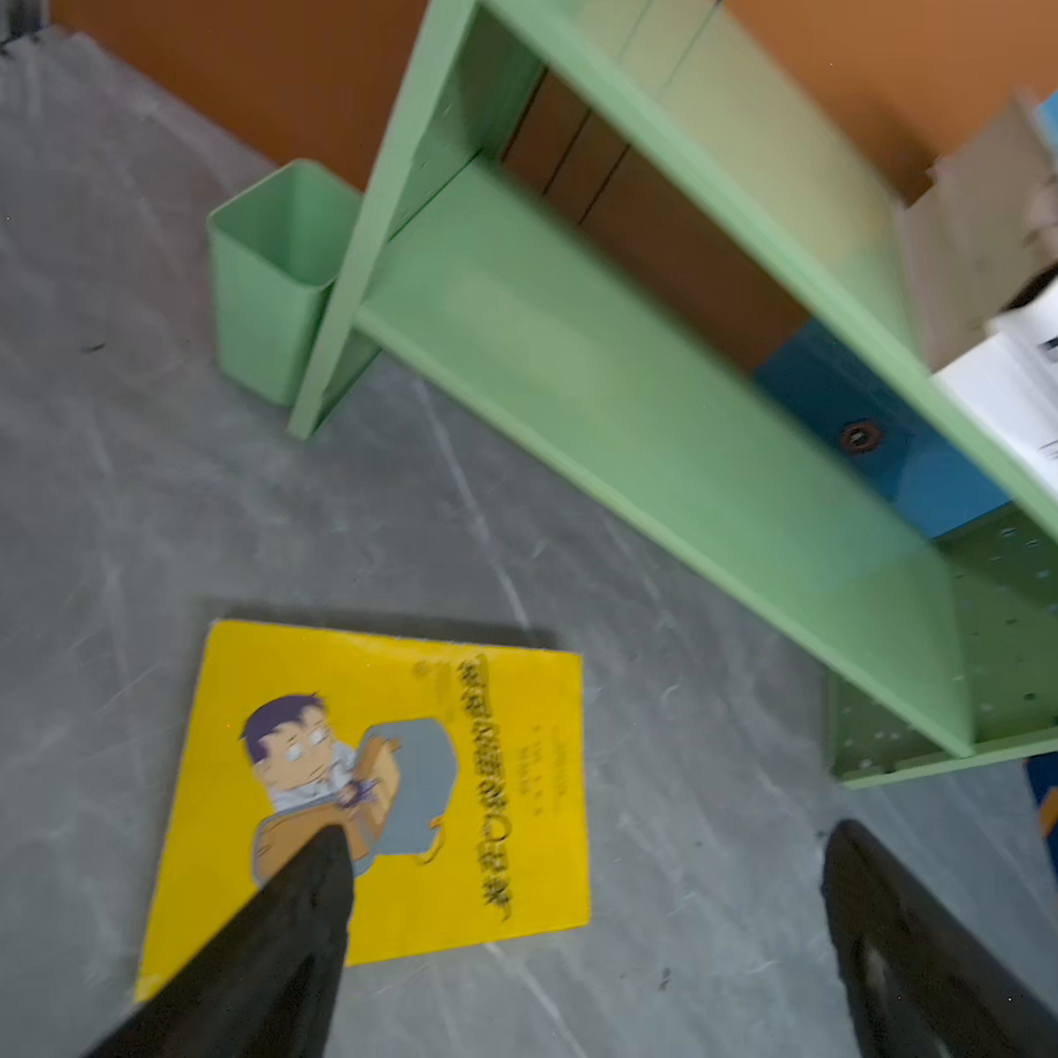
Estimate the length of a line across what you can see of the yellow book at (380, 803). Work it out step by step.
Real size ≈ 20.7 cm
Endpoints: (172, 811), (583, 797)
Size in the image = sqrt((583 - 172)^2 + (811 - 797)^2) = 411 px
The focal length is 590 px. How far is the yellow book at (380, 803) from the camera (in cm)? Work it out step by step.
Distance = focal length * real size / size in the image = 590 * 20.7 / 411 = 29.7 cm
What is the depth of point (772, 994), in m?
0.393
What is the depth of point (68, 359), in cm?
32.8
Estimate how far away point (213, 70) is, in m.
0.446
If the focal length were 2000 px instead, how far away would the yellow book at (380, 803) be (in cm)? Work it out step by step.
Distance = focal length * real size / size in the image = 2000 * 20.7 / 411 = 100.7 cm
